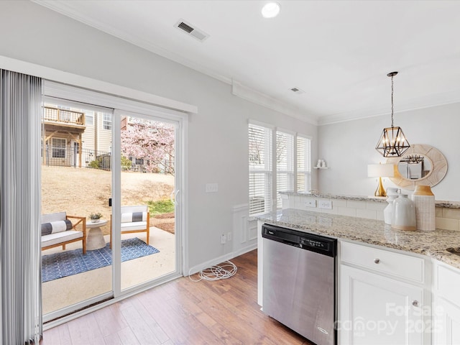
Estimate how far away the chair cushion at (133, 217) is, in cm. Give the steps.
Endpoints: (121, 218), (146, 216)
Physical size ≈ 29.3 cm
Size in pixels = √((146 − 121)² + (218 − 216)²) = 25 px
Focal length ≈ 210 px
Distance from the camera = focal length × physical size / size in pixels = 210 × 29.3 / 25 = 246.1 cm
